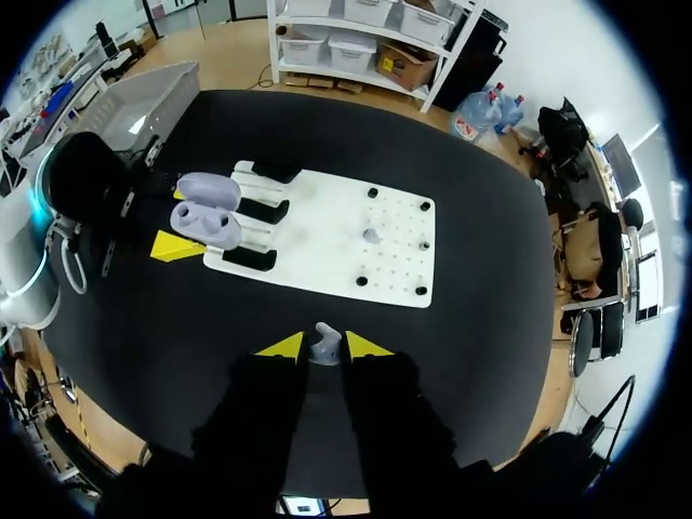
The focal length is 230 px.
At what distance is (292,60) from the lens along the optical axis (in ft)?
3.792

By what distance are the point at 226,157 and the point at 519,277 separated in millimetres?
537

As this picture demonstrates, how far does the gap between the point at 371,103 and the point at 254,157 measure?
4.781ft

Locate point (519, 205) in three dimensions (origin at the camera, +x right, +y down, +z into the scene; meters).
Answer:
(0.391, -0.097, 0.354)

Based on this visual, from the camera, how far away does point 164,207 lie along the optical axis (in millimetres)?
273

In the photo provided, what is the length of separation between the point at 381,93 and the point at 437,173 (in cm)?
153.1

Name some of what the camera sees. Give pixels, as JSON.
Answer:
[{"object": "small lilac earbud", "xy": [323, 344]}]

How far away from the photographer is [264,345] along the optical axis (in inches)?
9.69

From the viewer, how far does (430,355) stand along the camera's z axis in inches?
10.40

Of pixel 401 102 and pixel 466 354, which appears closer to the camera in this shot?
pixel 466 354

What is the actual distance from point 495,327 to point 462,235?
16.1 cm

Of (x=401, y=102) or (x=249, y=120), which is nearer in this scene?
(x=249, y=120)

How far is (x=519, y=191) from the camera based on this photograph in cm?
36.5

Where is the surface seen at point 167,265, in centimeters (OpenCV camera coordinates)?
(-22.4, 1.8, 25.1)

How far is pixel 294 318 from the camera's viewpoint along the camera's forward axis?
0.851ft

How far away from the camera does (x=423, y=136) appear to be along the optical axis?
1.168ft

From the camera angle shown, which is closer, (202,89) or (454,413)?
(454,413)

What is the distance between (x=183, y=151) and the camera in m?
0.298
